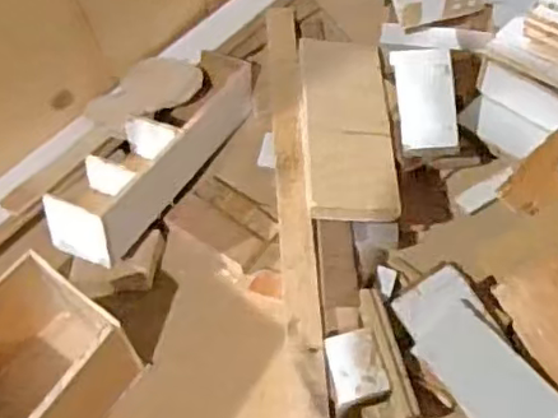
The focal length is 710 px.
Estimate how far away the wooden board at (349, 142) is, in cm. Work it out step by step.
Endpoints: (340, 42), (355, 222)
Physical span: about 15.1 cm
Span in pixels = sqrt((355 - 340)^2 + (222 - 42)^2) = 181 px
Distance from the camera = focal length * physical span / span in pixels = 710 * 15.1 / 181 = 59.2 cm
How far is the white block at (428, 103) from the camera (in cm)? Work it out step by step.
Endpoints: (419, 48), (431, 158)
Physical span: about 9.5 cm
Span in pixels = sqrt((431 - 419)^2 + (158 - 48)^2) = 111 px
Distance from the camera = focal length * physical span / span in pixels = 710 * 9.5 / 111 = 60.8 cm
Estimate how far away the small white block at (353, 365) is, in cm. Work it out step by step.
Endpoints: (342, 332), (363, 405)
Physical span: about 5.2 cm
Span in pixels = sqrt((363 - 342)^2 + (405 - 332)^2) = 76 px
Distance from the camera = focal length * physical span / span in pixels = 710 * 5.2 / 76 = 48.6 cm
